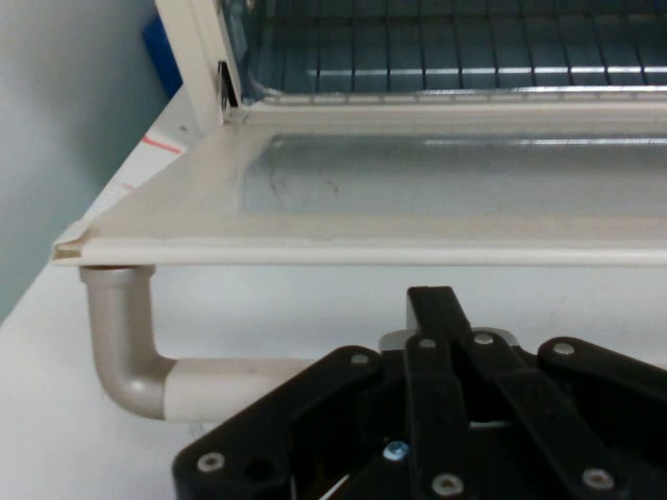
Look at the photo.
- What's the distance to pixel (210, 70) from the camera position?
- 369 millimeters.
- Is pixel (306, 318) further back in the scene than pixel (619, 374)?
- Yes.
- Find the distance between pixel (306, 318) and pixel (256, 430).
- 211 millimeters.
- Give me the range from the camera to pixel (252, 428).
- 116 millimeters.
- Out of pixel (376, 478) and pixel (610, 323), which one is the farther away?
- Pixel (610, 323).
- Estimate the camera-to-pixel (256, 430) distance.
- 115 millimeters.
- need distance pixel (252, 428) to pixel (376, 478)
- 25 millimeters.
